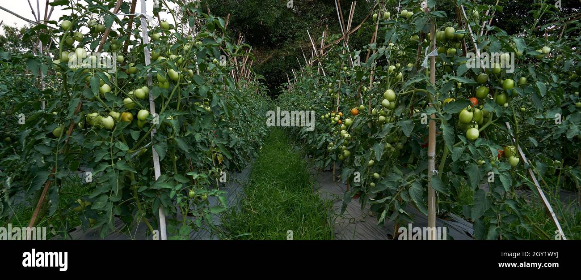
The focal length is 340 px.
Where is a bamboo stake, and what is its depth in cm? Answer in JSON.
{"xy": [431, 147], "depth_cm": 167.8}
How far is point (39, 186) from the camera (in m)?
1.65
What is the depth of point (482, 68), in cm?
165.7
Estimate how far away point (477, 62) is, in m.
1.61
